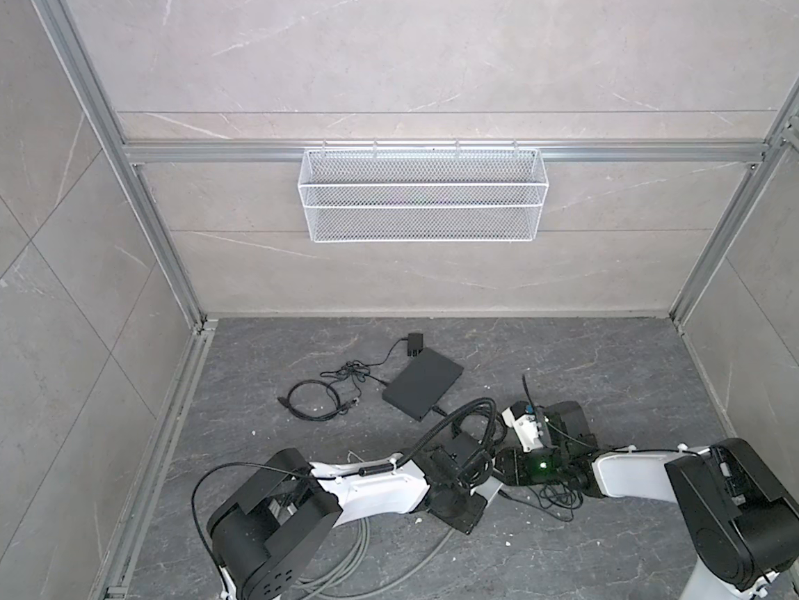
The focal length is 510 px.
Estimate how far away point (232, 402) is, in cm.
107.0
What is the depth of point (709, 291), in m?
1.19
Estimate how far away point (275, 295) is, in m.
1.23
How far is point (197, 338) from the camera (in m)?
1.25
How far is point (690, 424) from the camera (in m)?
1.05
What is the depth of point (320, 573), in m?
0.85
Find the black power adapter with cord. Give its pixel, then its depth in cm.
(415, 342), 117.2 cm
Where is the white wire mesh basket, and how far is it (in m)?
(467, 198), 0.909 m
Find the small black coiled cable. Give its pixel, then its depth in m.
(285, 399), 1.066 m
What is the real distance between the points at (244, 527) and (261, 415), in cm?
58.6
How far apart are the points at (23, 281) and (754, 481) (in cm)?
96.1
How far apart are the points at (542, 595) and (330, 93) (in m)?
0.91
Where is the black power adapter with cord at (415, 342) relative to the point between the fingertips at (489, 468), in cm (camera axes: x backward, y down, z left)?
-21.4, -24.5, 13.9
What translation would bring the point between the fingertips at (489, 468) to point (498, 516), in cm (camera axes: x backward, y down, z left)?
3.8, 7.9, -1.2
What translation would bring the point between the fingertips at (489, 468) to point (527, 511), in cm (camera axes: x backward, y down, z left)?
3.9, 7.0, -6.4
